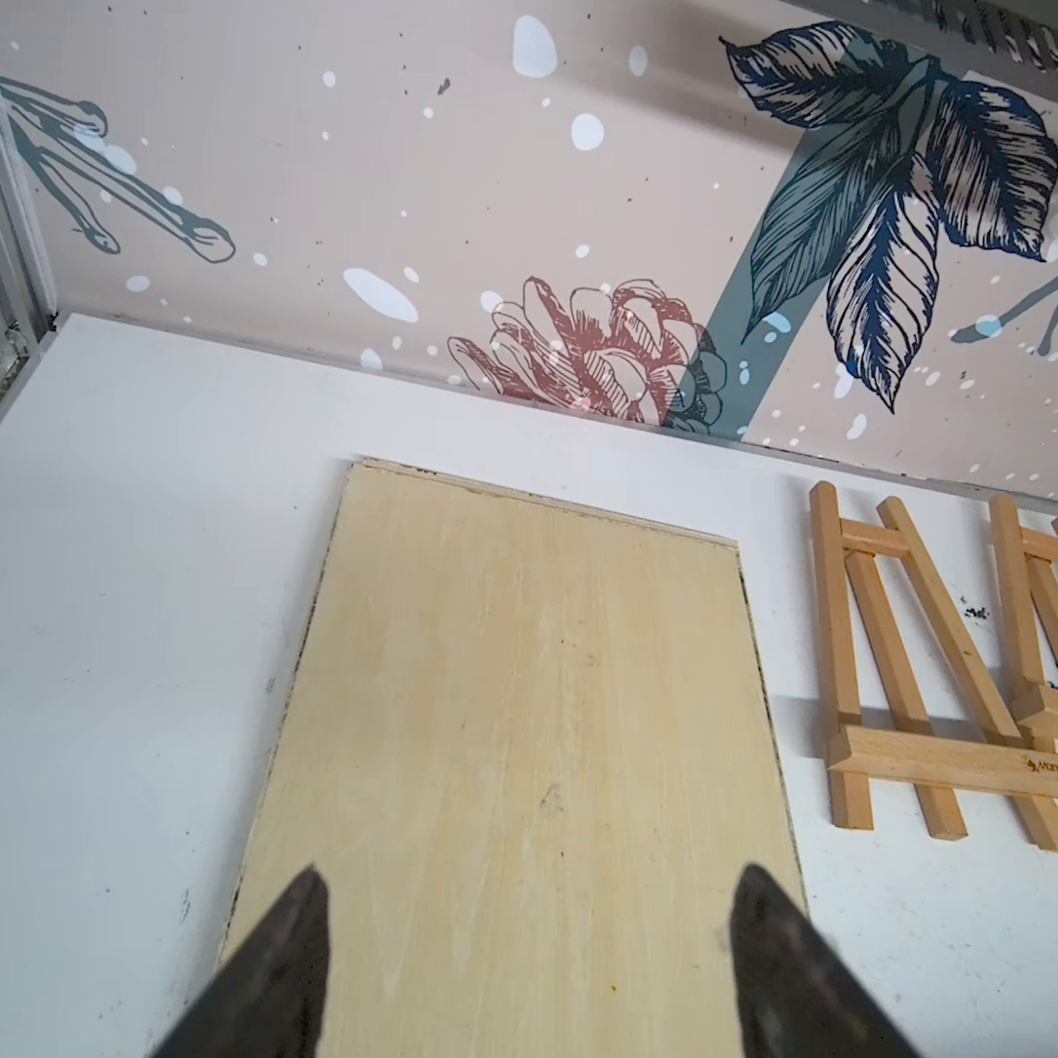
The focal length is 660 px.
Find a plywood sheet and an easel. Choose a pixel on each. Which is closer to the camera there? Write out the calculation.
Plywood sheet: at (527, 789), depth ≈ 35.9 cm
Easel: at (1040, 776), depth ≈ 43.0 cm
Depths: 35.9 < 43.0
Closer to the camera: plywood sheet
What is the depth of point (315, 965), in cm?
8.9
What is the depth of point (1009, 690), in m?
0.54
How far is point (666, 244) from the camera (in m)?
0.52
